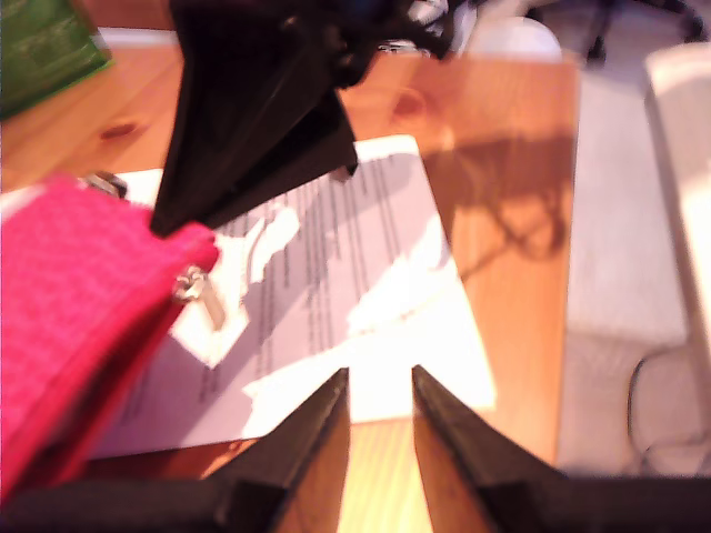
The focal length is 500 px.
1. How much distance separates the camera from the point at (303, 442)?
Maybe 9.2 cm.
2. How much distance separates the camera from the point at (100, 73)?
Maybe 48.2 cm.
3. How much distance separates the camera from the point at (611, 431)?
Maybe 99.0 cm.
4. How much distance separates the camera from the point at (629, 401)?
Maybe 103.2 cm.
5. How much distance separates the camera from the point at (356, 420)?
Maybe 21.9 cm.
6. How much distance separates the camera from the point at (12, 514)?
Maybe 5.5 cm.
